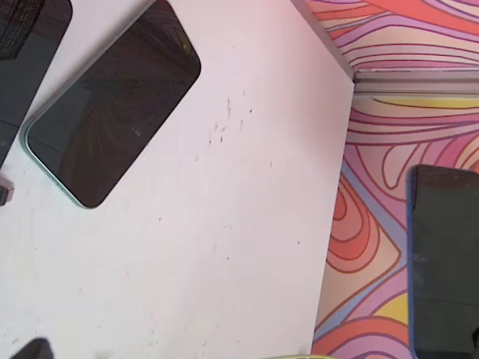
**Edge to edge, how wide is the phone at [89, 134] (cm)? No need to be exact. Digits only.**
7

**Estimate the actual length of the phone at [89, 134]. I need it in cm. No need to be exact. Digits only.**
15

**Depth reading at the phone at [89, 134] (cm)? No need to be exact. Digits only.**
28

